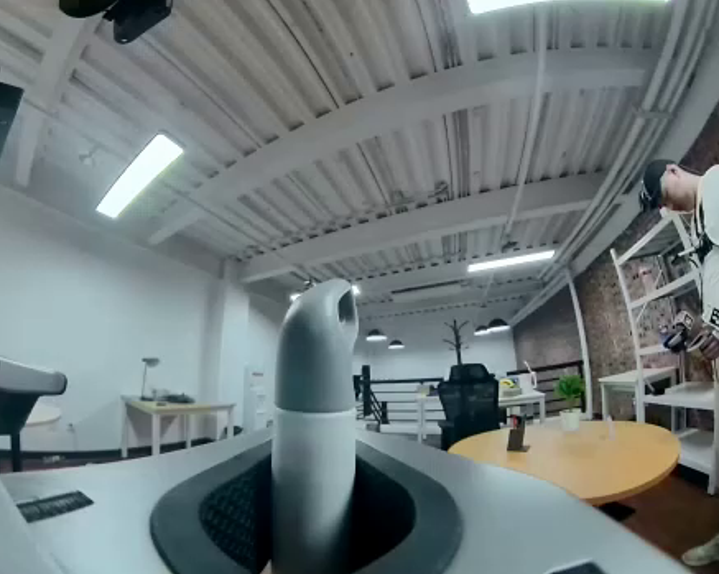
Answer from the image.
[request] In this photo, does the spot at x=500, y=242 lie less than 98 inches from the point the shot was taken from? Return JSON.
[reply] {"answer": false}
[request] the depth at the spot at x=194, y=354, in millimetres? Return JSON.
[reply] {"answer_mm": 3711}
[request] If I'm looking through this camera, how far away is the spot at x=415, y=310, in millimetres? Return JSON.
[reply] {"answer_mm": 6888}
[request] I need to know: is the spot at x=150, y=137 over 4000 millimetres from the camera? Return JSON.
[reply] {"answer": false}
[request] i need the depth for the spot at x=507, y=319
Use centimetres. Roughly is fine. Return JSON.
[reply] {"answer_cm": 668}
